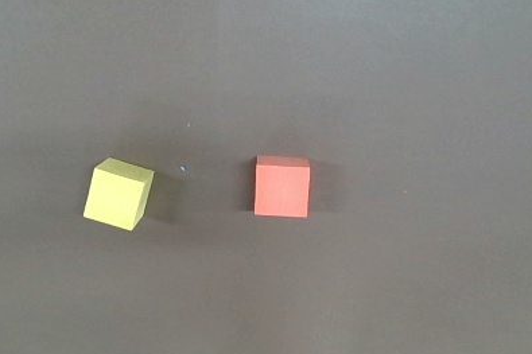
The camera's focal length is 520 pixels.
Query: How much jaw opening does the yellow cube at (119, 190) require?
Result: 64 millimeters
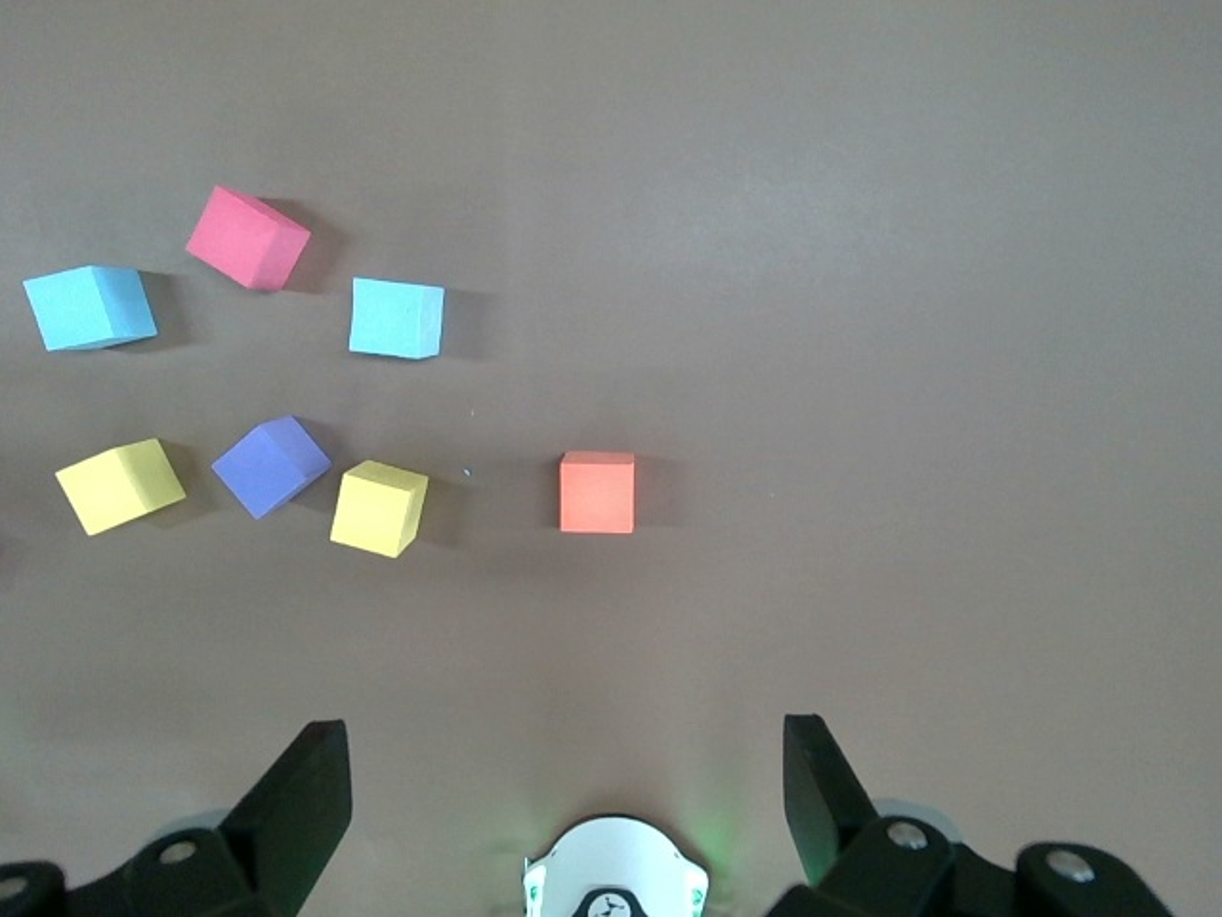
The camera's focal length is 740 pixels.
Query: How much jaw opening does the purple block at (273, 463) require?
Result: 80 millimeters
